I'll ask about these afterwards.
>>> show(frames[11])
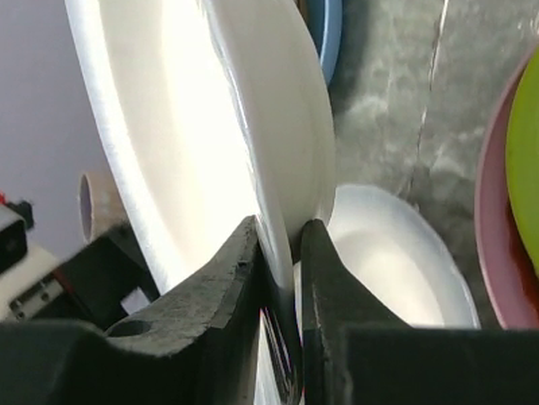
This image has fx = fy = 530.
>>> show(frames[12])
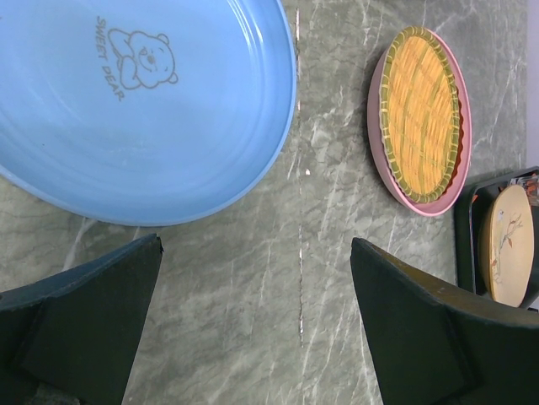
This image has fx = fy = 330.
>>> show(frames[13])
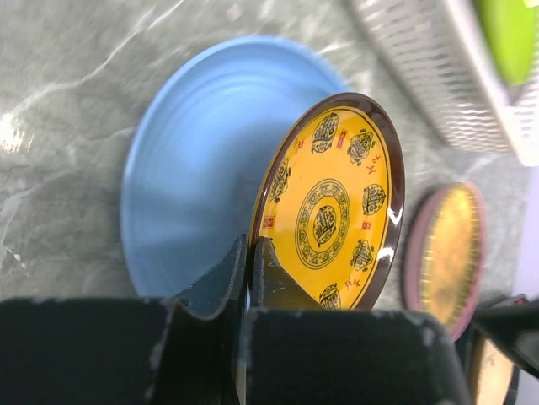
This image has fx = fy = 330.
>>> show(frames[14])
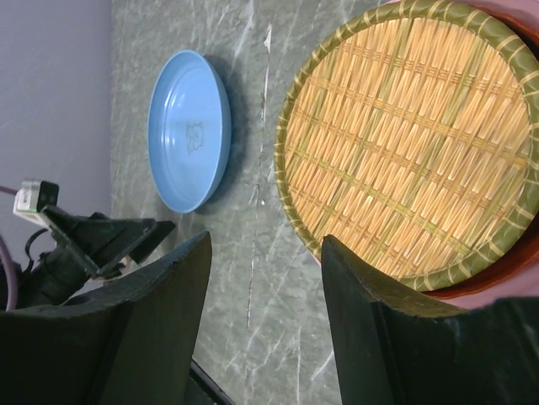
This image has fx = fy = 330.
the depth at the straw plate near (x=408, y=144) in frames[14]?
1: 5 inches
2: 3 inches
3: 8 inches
3
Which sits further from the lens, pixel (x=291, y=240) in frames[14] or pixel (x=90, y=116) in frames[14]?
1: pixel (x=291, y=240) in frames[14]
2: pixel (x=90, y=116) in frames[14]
2
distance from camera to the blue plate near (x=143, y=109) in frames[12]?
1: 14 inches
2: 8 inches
2
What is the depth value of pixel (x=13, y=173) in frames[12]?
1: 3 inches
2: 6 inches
2
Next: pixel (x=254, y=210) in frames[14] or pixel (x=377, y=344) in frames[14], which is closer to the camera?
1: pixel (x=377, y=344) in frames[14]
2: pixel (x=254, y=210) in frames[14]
1
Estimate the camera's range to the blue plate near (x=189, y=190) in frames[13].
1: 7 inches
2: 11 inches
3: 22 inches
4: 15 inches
1
